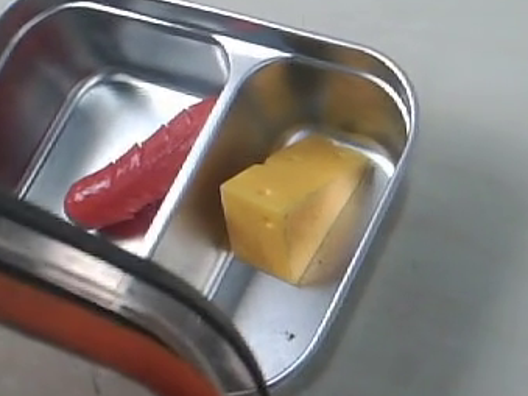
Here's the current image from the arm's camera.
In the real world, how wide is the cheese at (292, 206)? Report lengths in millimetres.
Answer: Something like 46 millimetres.
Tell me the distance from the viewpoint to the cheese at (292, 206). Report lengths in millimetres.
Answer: The camera is 308 millimetres from the cheese at (292, 206).
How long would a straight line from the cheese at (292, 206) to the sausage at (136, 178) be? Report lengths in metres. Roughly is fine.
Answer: Close to 0.09 metres.
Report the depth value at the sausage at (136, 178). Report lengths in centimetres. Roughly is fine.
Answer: That's 36 centimetres.
